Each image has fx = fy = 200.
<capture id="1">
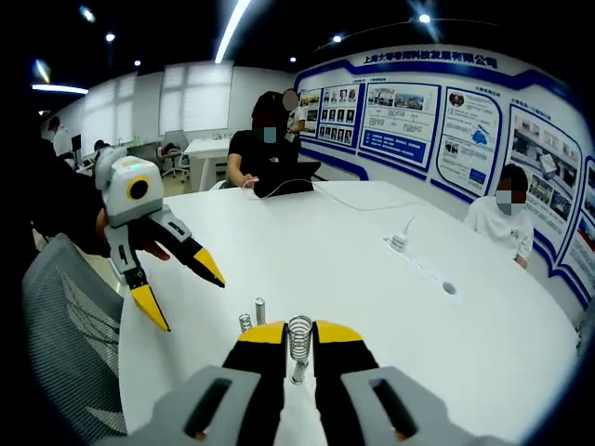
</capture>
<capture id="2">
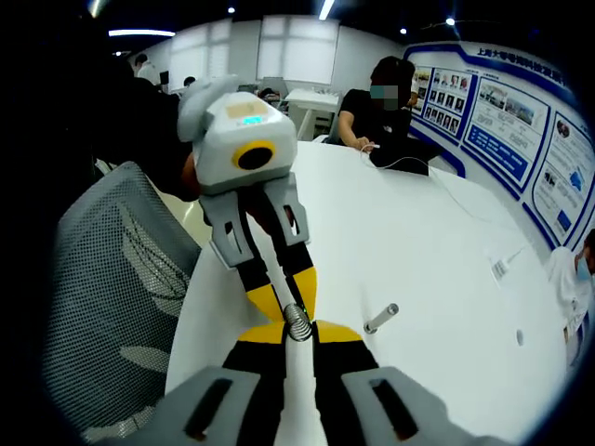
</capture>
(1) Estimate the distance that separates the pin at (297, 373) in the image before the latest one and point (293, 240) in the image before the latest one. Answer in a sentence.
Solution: In the real scene, the pin at (297, 373) in the image before the latest one and point (293, 240) in the image before the latest one are separated by 301 mm, point to point.
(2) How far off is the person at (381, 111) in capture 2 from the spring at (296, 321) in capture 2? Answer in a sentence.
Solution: Taking depth into account, the spring at (296, 321) in capture 2 and the person at (381, 111) in capture 2 are 917 mm apart.
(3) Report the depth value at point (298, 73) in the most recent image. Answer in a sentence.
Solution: The depth of point (298, 73) in the most recent image is 3240 mm.
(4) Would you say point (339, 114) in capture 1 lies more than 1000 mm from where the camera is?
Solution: yes
